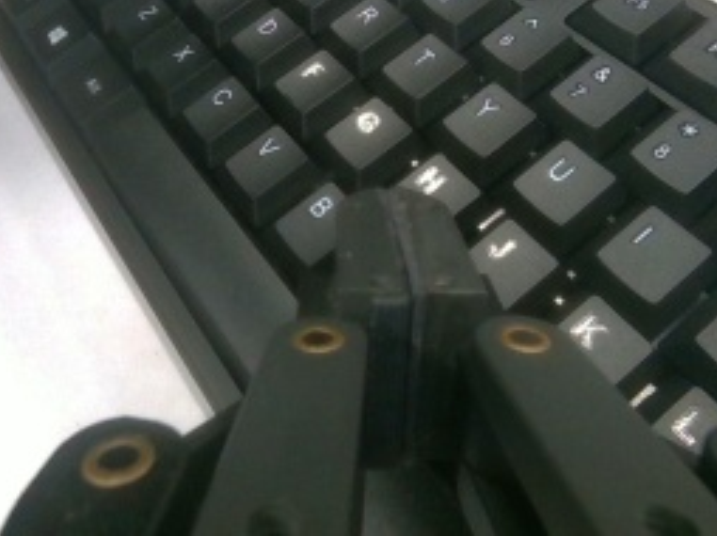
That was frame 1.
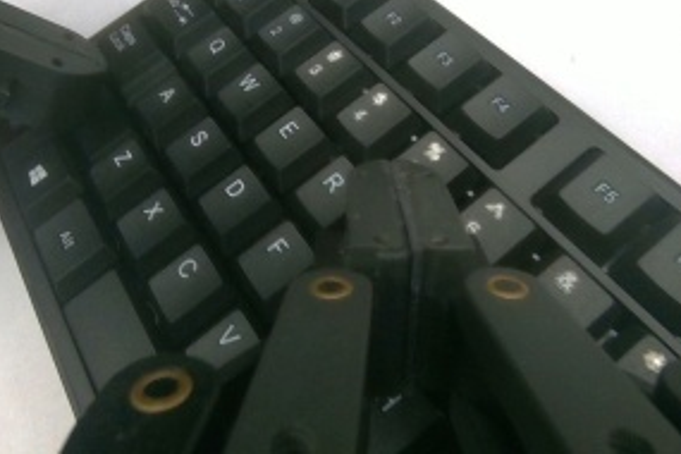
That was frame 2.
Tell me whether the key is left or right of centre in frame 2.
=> left
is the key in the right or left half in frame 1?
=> right
